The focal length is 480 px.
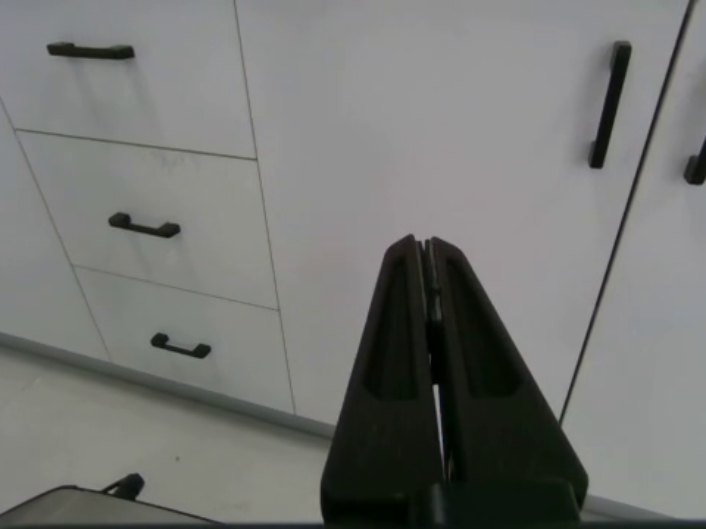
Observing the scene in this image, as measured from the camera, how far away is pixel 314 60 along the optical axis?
483 millimetres

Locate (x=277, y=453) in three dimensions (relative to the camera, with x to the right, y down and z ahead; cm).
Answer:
(-13.1, 33.3, 86.0)

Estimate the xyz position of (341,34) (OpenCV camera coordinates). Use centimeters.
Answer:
(-1.0, -21.8, 45.9)

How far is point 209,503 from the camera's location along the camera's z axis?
0.800 meters

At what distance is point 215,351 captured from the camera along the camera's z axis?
2.605 feet

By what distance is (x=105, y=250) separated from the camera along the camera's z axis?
76.0cm

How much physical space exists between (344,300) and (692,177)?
40.7 centimetres

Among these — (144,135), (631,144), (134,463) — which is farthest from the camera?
(134,463)

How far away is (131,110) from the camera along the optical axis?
1.968 feet

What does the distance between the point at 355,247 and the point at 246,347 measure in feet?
0.931

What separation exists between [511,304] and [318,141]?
0.285 metres

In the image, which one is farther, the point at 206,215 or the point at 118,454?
the point at 118,454

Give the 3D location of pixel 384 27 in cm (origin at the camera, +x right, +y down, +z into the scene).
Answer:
(3.0, -21.8, 44.1)

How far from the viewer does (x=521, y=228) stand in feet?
1.617

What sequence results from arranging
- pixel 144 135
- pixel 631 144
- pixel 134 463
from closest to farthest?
pixel 631 144, pixel 144 135, pixel 134 463

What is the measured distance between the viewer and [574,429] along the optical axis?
610mm

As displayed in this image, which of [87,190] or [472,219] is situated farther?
[87,190]

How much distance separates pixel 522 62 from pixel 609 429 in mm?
464

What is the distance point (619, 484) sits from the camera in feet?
2.077

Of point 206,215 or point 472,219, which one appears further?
point 206,215

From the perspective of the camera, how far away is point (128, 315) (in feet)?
2.711

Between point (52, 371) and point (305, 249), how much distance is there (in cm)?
76.5

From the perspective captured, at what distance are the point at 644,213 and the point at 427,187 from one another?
0.214m
